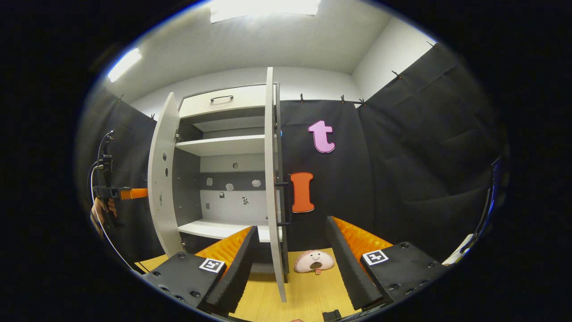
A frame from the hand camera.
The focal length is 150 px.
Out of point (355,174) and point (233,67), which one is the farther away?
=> For point (355,174) versus point (233,67), the deeper object is point (233,67).
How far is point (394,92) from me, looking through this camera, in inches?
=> Looking through the camera, point (394,92) is about 17.5 inches away.
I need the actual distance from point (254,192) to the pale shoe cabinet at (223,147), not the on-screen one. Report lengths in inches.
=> The estimated distance from the pale shoe cabinet at (223,147) to point (254,192) is 8.5 inches.
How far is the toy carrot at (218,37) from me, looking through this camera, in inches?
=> The camera can't see the toy carrot from here.
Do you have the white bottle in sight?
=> Nope
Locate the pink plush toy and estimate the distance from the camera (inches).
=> (315,261), 14.4 inches
